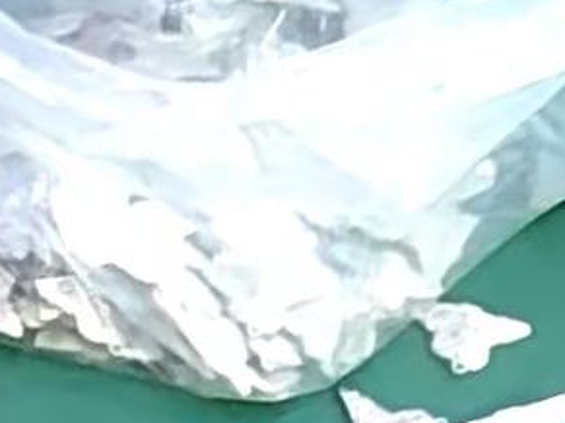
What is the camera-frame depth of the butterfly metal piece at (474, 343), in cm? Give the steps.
Opposite edges: (423, 330), (532, 330)
Actual size across the line of sight ≈ 3.3 cm
Size in pixels = 532 - 423 = 109 px
Focal length ≈ 1290 px
Distance = focal length * actual size / size in pixels = 1290 * 3.3 / 109 = 39.1 cm
